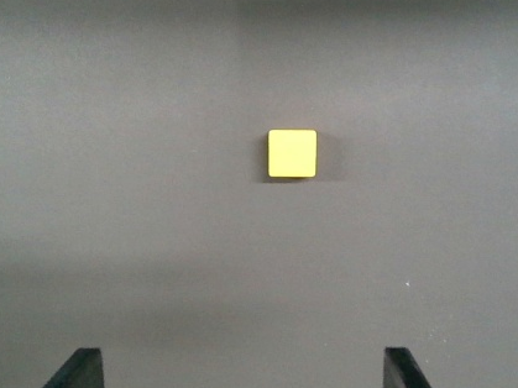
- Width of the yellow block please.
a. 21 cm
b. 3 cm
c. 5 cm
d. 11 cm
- c
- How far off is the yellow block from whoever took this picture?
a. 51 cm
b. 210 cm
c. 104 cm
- a
